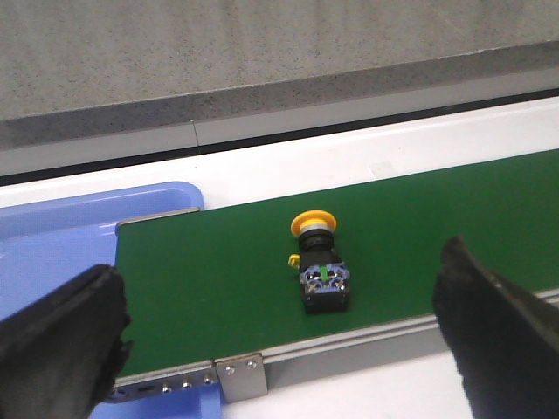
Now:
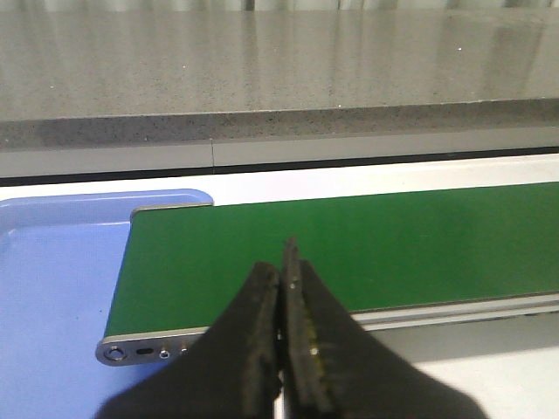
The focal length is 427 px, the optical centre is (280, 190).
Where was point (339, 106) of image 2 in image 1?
[327, 73]
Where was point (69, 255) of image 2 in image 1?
[59, 268]
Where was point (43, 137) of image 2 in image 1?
[10, 138]
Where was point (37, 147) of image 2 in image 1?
[7, 149]
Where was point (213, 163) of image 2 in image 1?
[198, 143]
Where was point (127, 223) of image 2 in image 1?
[115, 223]
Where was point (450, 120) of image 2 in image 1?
[448, 73]
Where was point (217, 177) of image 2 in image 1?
[204, 158]
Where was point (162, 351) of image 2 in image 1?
[164, 388]
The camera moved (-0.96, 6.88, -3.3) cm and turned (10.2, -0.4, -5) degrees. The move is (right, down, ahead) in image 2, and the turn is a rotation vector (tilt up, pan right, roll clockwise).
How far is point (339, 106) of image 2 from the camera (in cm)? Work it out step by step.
In image 1: (327, 73)
Lens distortion: small
Corrected for the turn = (327, 73) rotated by (-10.2, 0.4, 5) degrees = (335, 156)
Shift in y = 156 − 106 = 50 px
Pixels from centre = 156 − 190 = -34 px
Depth = (focal length × move down − pixels from centre × move ahead) ÷ shift = (427 × 6.88 − (-34) × (-3.3)) ÷ 50 = (2937.76 − 112.2) ÷ 50 = 2825.56 ÷ 50 = 56.5 cm
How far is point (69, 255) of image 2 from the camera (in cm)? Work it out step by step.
In image 1: (59, 268)
Lens distortion: small
Corrected for the turn = (59, 268) rotated by (-10.2, 0.4, 5) degrees = (43, 329)
Shift in y = 329 − 255 = 74 px
Pixels from centre = 329 − 190 = 139 px
Depth = (focal length × move down − pixels from centre × move ahead) ÷ shift = (427 × 6.88 − 139 × (-3.3)) ÷ 74 = (2937.76 − (-458.7)) ÷ 74 = 3396.46 ÷ 74 = 45.9 cm
